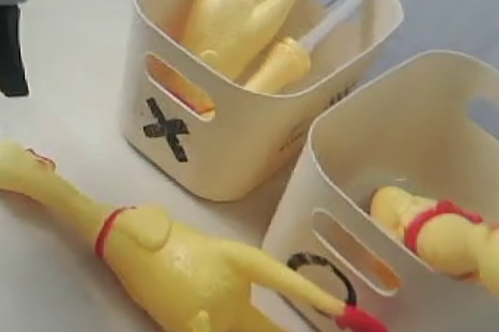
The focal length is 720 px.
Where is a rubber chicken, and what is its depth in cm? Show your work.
Location: (192, 280)
Edges: (149, 314), (187, 227)
Size in the image = sqrt((187 - 149)^2 + (314 - 227)^2) = 95 px
True size ≈ 7.2 cm
Distance = focal length * true size / size in the image = 720 * 7.2 / 95 = 54.6 cm
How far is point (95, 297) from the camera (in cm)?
58.3
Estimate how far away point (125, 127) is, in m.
0.679
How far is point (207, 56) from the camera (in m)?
0.670
